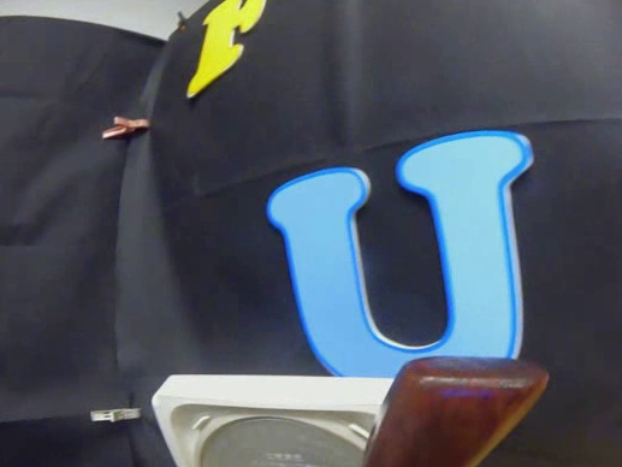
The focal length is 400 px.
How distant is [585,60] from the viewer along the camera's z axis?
0.860 feet

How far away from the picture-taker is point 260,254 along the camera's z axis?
575 millimetres

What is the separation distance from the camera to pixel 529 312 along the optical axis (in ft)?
1.001

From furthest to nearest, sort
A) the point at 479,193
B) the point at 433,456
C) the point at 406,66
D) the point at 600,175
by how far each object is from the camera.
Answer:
1. the point at 406,66
2. the point at 479,193
3. the point at 600,175
4. the point at 433,456

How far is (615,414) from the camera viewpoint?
0.233 meters

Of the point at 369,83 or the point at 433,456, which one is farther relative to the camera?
the point at 369,83

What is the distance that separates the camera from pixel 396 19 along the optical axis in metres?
0.402

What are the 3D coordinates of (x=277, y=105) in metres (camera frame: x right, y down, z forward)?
(-0.055, -0.216, 0.542)

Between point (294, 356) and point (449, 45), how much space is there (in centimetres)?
51.1

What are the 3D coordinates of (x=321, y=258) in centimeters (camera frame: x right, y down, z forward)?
(1.4, 3.5, 48.9)

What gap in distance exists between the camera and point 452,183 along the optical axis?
0.359m

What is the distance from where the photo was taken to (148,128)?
0.881 metres

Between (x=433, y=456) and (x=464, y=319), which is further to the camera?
(x=464, y=319)

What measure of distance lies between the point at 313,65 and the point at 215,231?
1.130 feet

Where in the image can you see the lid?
[265,460]

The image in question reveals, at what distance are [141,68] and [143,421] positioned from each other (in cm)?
105.2

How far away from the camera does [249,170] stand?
58.4cm

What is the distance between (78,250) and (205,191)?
0.412m
